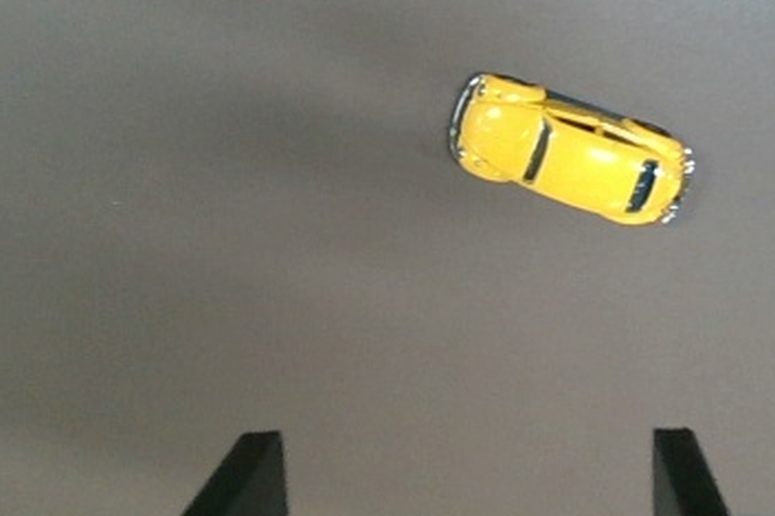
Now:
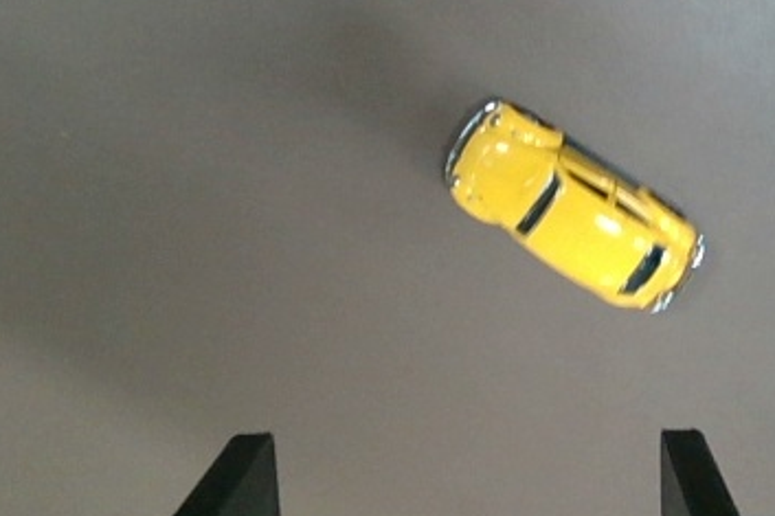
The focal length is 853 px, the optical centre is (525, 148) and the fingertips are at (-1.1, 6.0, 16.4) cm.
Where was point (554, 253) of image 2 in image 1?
[560, 191]
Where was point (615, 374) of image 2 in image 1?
[642, 291]
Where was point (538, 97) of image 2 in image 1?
[517, 63]
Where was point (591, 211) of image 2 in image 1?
[583, 146]
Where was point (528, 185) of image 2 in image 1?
[523, 138]
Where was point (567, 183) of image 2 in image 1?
[557, 127]
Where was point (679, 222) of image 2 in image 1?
[665, 139]
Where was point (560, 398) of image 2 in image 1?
[598, 325]
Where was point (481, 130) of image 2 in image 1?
[472, 102]
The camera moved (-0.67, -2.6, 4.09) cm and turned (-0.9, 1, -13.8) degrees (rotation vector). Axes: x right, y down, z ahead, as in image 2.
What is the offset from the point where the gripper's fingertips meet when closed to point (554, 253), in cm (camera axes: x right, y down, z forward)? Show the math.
In image 1: (560, 191)
Lens distortion: small
Without the rotation = (560, 191) rotated by (0.9, -1, 13.8) degrees = (536, 183)
Disparity in y = 183 - 253 = -70 px
Pixels from centre = 183 - 148 = 35 px
Depth = (focal length * move down - pixels from centre * move ahead) / disparity = (853 * (-2.6) - 35 * 4.09) / (-70) = (-2217.8 - 143.15) / (-70) = -2360.95 / (-70) = 33.7 cm
Right of the camera = (x - centre x) * depth / focal length = (554 - 525) * 33.7 / 853 = 1.1 cm
Down from the camera = (y - centre y) * depth / focal length = (253 - 148) * 33.7 / 853 = 4.1 cm
From the fingertips = (right, down, depth) - fingertips = (1.1, 4.1, 33.7) - (-1.1, 6.0, 16.4) = (2.2, -1.9, 17.3) cm
Is that point where the fingertips would close? no
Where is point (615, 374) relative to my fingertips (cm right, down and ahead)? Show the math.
In image 1: (642, 291)
Lens distortion: small
Without the rotation = (642, 291) rotated by (0.9, -1, 13.8) degrees = (591, 299)
Disparity in y = 299 - 374 = -75 px
Pixels from centre = 299 - 148 = 151 px
Depth = (focal length * move down - pixels from centre * move ahead) / disparity = (853 * (-2.6) - 151 * 4.09) / (-75) = (-2217.8 - 617.59) / (-75) = -2835.39 / (-75) = 37.8 cm
Right of the camera = (x - centre x) * depth / focal length = (615 - 525) * 37.8 / 853 = 4.0 cm
Down from the camera = (y - centre y) * depth / focal length = (374 - 148) * 37.8 / 853 = 10.0 cm
From the fingertips = (right, down, depth) - fingertips = (4.0, 10.0, 37.8) - (-1.1, 6.0, 16.4) = (5.1, 4.0, 21.4) cm
Is that point where the fingertips would close? no
